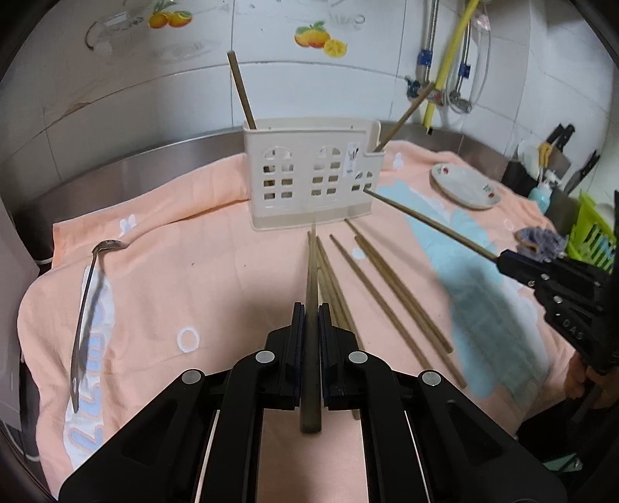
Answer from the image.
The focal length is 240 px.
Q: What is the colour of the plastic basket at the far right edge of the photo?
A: The plastic basket at the far right edge is bright lime green.
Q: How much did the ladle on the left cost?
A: Cannot be determined from the photo
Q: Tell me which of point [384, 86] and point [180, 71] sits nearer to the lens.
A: Point [180, 71].
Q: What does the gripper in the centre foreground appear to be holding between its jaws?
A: A thin wooden stick
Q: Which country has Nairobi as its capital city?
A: Kenya
